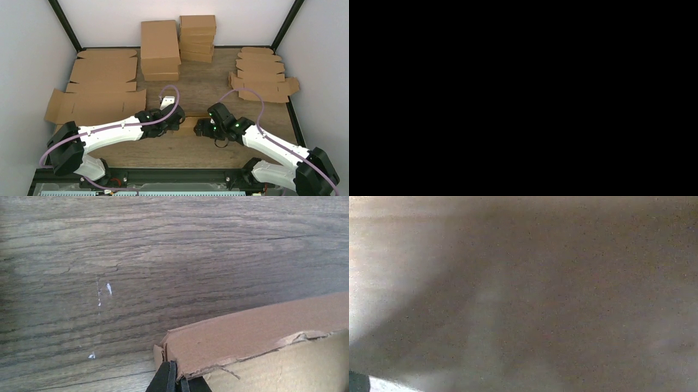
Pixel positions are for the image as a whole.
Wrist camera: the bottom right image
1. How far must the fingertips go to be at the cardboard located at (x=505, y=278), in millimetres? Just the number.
65
